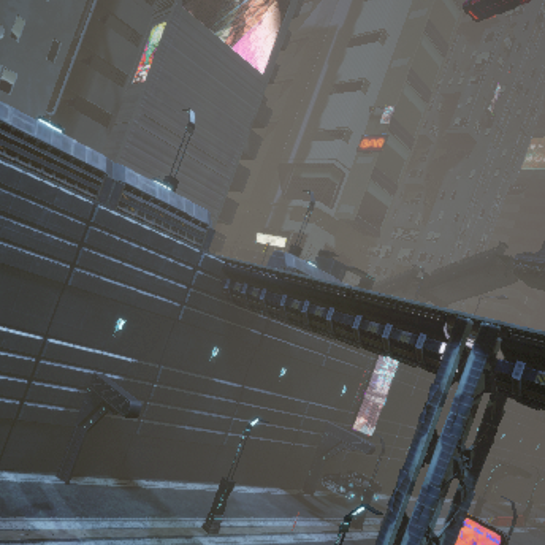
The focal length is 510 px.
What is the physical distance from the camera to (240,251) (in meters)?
65.9

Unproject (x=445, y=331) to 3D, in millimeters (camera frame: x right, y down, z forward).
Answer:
(5628, 2032, 17459)

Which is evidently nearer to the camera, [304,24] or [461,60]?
[304,24]

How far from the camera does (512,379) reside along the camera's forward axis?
15638mm

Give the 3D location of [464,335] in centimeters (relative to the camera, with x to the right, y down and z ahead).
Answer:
(609, 208, 1705)

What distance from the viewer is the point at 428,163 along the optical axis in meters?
76.3

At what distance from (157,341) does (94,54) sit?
841 inches

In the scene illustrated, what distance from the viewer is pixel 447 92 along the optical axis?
74420mm

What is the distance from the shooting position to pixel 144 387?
78.1ft

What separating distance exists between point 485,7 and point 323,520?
31926mm

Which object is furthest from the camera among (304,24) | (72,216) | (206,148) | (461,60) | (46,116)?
(461,60)

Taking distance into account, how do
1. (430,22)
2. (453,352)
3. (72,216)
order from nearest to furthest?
(453,352), (72,216), (430,22)

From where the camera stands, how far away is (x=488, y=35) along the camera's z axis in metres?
73.3

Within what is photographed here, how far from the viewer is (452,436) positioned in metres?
16.2

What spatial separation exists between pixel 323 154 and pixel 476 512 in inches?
1563

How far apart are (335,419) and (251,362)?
9.51 meters

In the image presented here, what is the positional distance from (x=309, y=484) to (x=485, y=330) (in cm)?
2146

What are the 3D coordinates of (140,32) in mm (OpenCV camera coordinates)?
(-9385, -16590, 35504)

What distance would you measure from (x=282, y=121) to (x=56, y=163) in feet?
169

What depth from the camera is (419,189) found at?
255 ft

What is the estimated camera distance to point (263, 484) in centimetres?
3131

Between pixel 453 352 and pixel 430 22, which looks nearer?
pixel 453 352

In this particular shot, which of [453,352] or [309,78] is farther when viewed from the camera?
[309,78]
